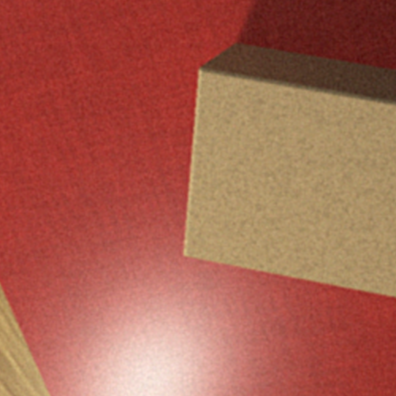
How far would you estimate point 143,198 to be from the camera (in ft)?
0.802

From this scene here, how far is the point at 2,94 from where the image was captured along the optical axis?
0.801ft

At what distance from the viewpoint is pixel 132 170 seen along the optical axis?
242 mm

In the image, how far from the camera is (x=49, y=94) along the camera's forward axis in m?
0.239

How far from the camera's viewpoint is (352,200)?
0.176 m
